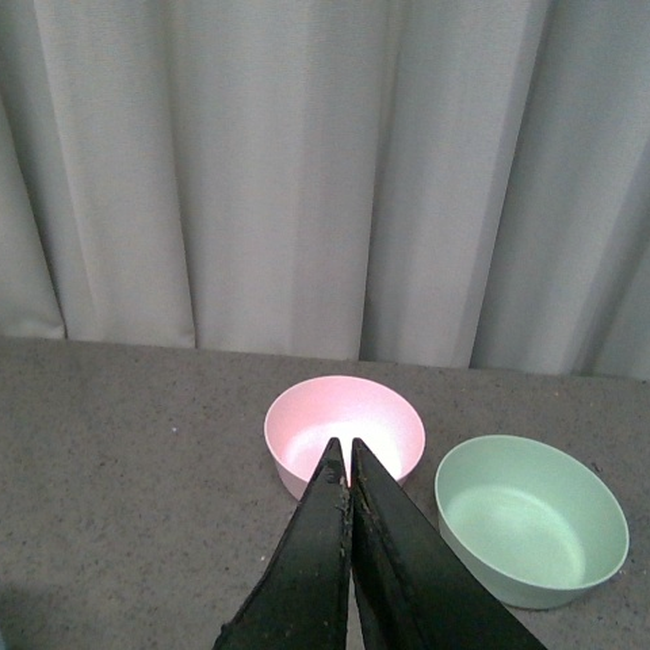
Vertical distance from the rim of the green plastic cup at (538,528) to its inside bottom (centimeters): 4.4
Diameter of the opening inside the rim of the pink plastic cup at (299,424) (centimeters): 10.7
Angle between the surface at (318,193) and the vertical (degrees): 4
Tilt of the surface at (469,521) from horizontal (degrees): 8
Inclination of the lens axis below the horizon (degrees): 31
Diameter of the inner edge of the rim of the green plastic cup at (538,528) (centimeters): 11.1
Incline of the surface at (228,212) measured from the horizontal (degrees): 86
